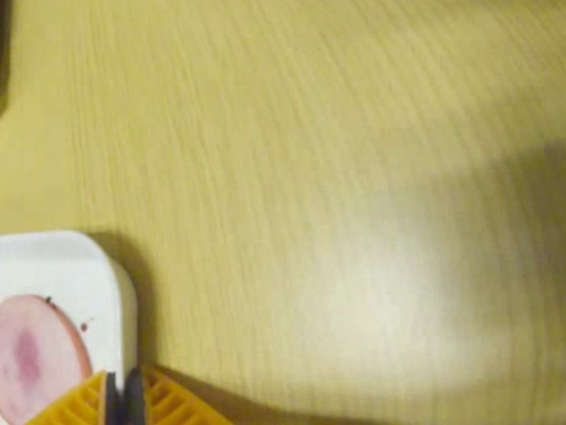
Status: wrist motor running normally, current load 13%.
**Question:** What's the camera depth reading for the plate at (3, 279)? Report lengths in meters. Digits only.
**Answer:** 0.179

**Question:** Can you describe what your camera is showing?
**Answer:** I'm looking at a light wood-grain surface that is mostly empty, with a bright patch of reflected light on it. A white dish with a round pink item in it is at the lower left, and the orange ribbed fingers of my gripper show at the bottom edge.

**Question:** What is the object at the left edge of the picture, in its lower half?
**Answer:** It's a white dish with rounded corners, holding a round pink item.

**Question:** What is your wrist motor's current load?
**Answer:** It's 13%.

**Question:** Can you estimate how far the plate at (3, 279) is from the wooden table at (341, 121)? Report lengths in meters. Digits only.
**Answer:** 0.186

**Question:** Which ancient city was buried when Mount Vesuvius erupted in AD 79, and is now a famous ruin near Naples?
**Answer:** That city was Pompeii.

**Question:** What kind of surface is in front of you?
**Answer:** It's a light, yellowish tabletop with a wood-grain pattern.

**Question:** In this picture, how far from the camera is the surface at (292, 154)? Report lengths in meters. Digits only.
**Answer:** 0.132

